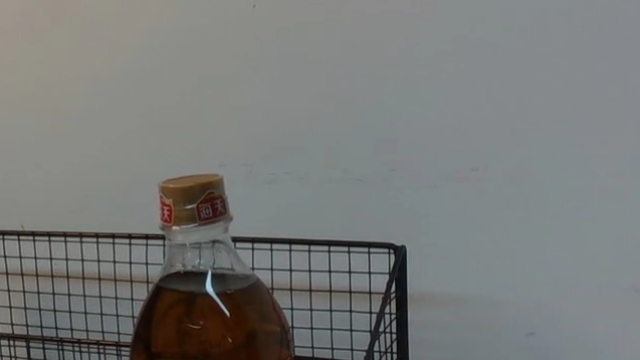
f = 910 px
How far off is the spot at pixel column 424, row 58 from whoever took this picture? The depth is 59 centimetres.
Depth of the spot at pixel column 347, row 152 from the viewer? Its depth is about 62 centimetres.
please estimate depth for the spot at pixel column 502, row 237 The depth is 60 centimetres.
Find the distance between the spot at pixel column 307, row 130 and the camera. Somewhere near 62 centimetres.
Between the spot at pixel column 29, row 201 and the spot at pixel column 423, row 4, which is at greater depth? That would be the spot at pixel column 29, row 201.
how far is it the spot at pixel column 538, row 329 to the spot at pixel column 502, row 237 Close to 7 centimetres.
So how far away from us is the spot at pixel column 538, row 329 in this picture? Roughly 60 centimetres from the viewpoint.
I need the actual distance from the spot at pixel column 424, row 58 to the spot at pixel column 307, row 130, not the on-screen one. It comes to 9 centimetres.
